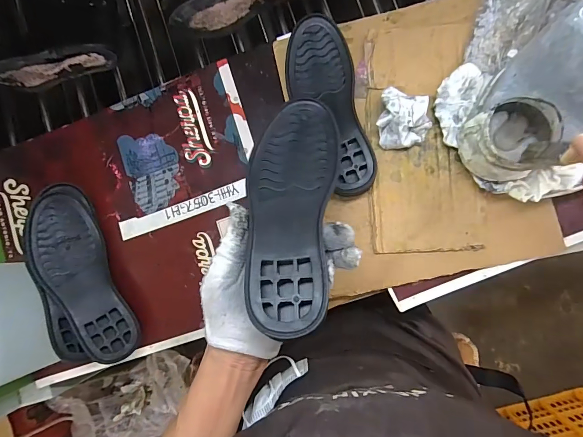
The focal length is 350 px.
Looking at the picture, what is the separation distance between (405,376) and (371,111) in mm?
290

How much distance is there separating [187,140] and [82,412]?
1.051 meters

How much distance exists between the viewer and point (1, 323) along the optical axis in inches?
14.58

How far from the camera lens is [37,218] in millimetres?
418

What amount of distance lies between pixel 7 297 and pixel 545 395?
1.421 metres

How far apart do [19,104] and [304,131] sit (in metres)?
0.477

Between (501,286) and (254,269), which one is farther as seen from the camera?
(501,286)

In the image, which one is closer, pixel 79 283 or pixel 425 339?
pixel 79 283

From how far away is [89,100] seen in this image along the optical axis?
1.959 feet

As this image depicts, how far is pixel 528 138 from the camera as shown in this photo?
357 millimetres

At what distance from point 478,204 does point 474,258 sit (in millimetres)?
60

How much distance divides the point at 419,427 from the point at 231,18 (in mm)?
500

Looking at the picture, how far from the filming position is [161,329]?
0.455m

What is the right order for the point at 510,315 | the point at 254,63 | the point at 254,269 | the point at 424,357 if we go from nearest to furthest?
the point at 254,269, the point at 424,357, the point at 254,63, the point at 510,315

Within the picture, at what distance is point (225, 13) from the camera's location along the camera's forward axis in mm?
461

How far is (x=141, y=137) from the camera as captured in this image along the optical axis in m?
0.470

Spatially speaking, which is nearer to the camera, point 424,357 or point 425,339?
point 424,357

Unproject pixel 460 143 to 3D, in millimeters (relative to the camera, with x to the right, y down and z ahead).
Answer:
(178, -79, 371)

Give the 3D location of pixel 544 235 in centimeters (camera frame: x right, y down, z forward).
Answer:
(27.7, 1.9, 38.5)

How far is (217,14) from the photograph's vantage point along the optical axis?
1.506 feet

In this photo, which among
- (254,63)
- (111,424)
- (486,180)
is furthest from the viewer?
(111,424)

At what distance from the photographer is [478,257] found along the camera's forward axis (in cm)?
38.9

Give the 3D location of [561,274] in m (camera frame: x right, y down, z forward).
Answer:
(0.821, 0.169, 1.067)
